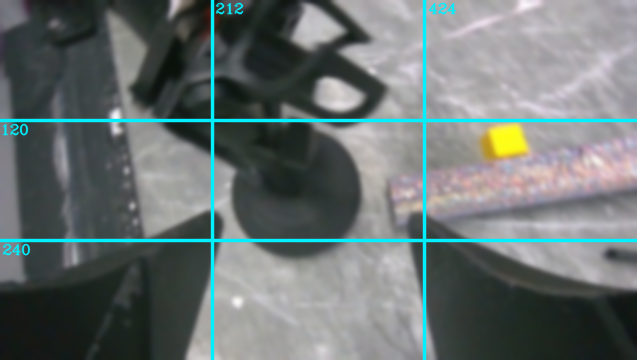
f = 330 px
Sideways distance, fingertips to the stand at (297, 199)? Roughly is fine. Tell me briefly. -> Roughly 0.02 meters to the left for the stand at (297, 199).
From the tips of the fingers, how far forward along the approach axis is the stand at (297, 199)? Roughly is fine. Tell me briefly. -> Something like 0.09 meters.
